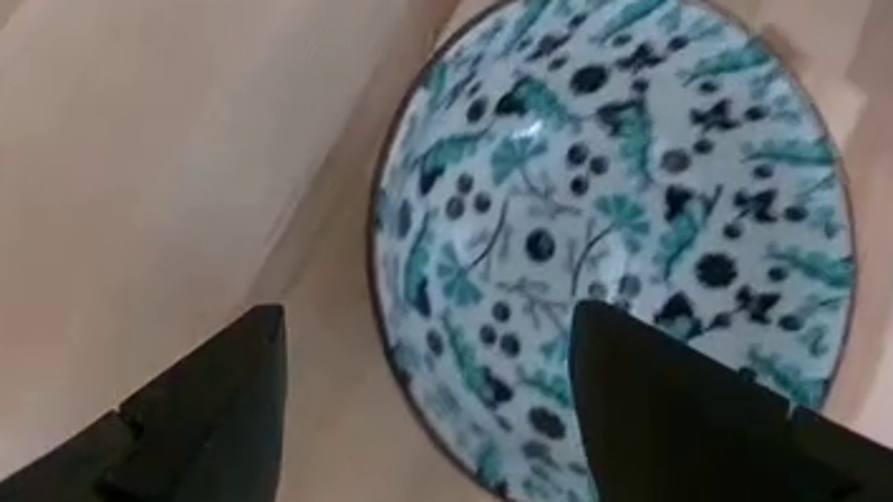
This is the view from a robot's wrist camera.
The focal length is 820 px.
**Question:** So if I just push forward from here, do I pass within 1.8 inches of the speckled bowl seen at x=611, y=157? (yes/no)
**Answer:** no

